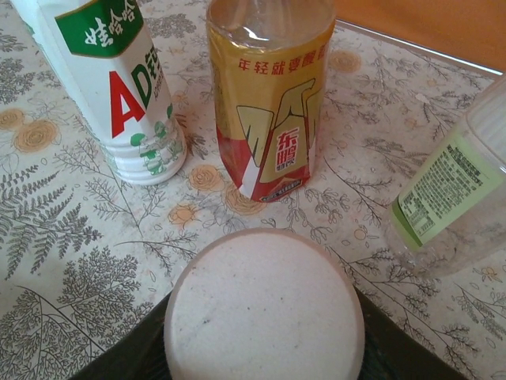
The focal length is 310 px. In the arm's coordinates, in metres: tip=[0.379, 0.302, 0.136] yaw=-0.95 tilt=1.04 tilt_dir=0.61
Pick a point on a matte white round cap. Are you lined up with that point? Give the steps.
Matte white round cap: at (266, 309)
Going straight down, the gripper lands at: (260, 296)
Gap right in the picture: about 0.001 m
Gap up in the picture: about -0.008 m
Picture right, in the arm's axes = (cos(yaw), sin(yaw)) = (cos(-0.95), sin(-0.95)) = (0.582, -0.813)
Picture up, in the arm's axes = (-sin(yaw), cos(yaw)) = (0.813, 0.582)
Move = gap right * picture right + gap up * picture up = 0.001 * (0.582, -0.813) + (-0.008) * (0.813, 0.582) = (-0.006, -0.005) m
Target = tip + move = (0.379, 0.302) + (-0.006, -0.005) = (0.373, 0.297) m
Distance to move = sqrt((-0.006)^2 + (-0.005)^2) = 0.008 m
Lined up (within 0.02 m)? 0.008 < 0.02, so yes
